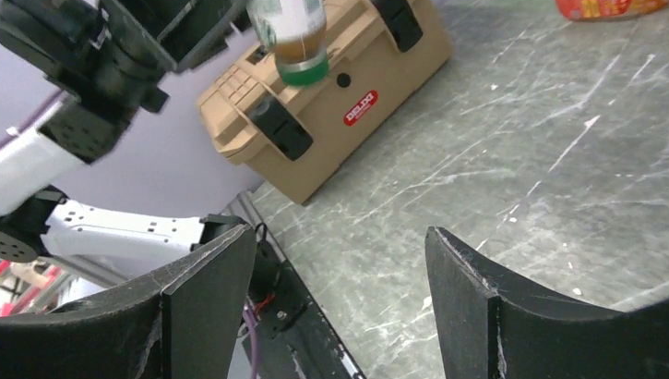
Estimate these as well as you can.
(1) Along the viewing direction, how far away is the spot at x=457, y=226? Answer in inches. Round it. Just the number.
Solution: 20
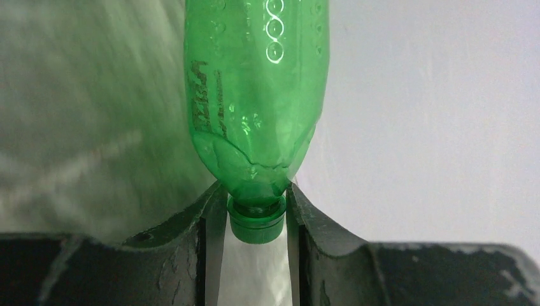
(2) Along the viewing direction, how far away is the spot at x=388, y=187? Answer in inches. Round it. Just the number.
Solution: 9
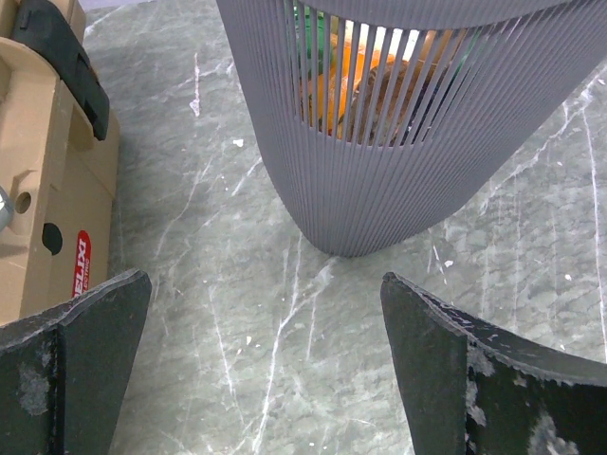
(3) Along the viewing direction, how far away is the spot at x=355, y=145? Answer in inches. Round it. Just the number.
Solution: 9
